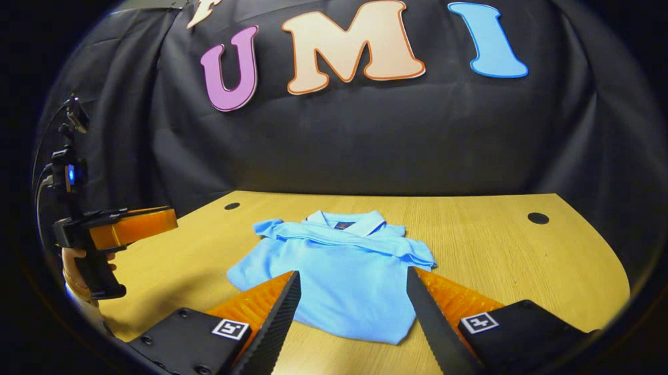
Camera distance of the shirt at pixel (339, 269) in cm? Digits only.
30.6
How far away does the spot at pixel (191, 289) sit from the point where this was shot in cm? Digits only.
27.3
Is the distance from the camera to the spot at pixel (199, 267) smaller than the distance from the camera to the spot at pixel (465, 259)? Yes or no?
No
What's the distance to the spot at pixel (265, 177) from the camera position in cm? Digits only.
67.6
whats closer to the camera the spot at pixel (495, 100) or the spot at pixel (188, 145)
spot at pixel (495, 100)
